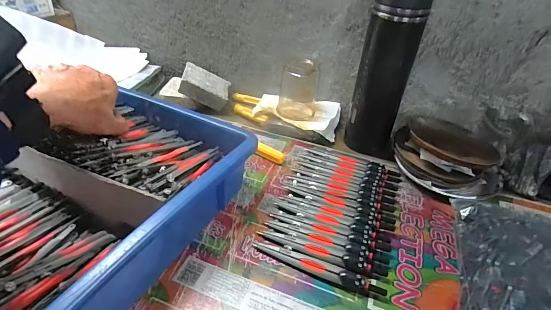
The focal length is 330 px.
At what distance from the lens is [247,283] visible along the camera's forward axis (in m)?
0.306

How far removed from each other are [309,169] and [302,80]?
14.0 centimetres

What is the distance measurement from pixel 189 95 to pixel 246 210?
235 mm

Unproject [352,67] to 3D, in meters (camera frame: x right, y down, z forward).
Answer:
(0.115, -0.131, 0.505)

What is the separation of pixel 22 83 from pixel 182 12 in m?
0.371

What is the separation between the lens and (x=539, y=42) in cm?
41.5

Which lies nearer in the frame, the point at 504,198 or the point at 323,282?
the point at 323,282

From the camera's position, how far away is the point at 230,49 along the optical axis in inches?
21.74

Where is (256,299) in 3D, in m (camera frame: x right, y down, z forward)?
(-0.017, 0.127, 0.295)

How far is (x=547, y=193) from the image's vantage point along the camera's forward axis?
446 millimetres

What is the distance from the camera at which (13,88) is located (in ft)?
0.713

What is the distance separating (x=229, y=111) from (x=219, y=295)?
0.328 m

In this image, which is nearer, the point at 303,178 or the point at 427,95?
the point at 303,178

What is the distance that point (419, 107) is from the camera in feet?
1.656

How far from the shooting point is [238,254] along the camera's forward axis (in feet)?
1.089

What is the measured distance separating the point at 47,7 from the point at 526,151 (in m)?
0.770

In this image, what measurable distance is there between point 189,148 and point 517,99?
437mm

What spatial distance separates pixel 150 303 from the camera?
28.4cm

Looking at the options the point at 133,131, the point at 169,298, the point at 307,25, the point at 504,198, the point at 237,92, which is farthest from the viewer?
the point at 237,92

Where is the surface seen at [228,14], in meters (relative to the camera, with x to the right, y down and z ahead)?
(-0.073, -0.219, 0.520)

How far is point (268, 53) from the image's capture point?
536 mm

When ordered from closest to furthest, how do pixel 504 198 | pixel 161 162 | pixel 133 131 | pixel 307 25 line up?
1. pixel 161 162
2. pixel 133 131
3. pixel 504 198
4. pixel 307 25

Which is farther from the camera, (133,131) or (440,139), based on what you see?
(440,139)
